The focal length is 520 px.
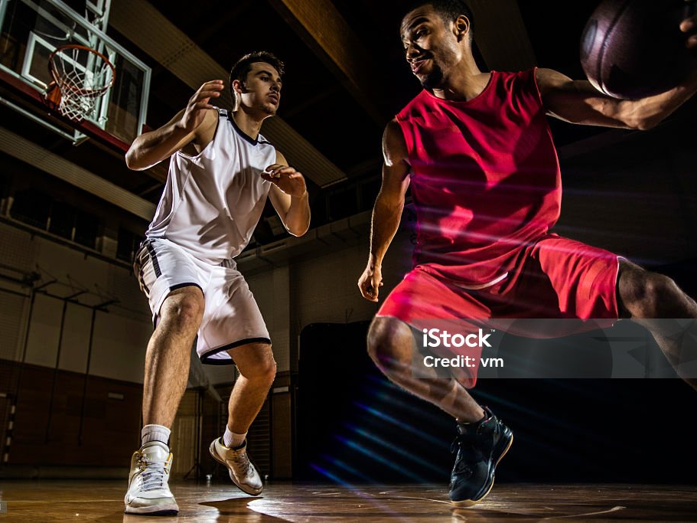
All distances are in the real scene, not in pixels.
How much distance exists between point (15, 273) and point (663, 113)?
25.3 feet

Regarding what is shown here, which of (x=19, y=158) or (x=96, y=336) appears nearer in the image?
(x=19, y=158)

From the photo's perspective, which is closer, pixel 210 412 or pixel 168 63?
pixel 168 63

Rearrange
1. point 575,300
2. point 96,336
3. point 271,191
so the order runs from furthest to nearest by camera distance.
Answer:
1. point 96,336
2. point 271,191
3. point 575,300

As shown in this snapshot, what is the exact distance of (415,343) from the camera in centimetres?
157

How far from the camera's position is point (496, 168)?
186cm

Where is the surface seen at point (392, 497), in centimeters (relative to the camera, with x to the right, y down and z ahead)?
(18, 97, 215)

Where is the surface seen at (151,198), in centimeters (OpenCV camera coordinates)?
(-303, -96, 789)

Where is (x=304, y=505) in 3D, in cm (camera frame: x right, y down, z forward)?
(-13, 75, 159)

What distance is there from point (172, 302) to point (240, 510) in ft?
2.03

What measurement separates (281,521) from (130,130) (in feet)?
13.7

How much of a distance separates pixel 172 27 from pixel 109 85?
47.3 inches

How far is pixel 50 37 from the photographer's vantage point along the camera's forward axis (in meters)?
4.18

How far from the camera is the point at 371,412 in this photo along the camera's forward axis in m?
5.66

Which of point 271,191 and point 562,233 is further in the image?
point 562,233

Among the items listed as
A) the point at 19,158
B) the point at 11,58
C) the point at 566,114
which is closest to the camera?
the point at 566,114

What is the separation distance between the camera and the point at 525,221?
176cm

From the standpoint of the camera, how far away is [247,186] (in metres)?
2.12

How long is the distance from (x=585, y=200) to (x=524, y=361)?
7.04ft

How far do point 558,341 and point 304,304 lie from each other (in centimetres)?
406

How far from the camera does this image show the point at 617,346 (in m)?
4.50

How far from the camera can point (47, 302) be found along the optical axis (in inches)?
287

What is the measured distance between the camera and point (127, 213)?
7969mm
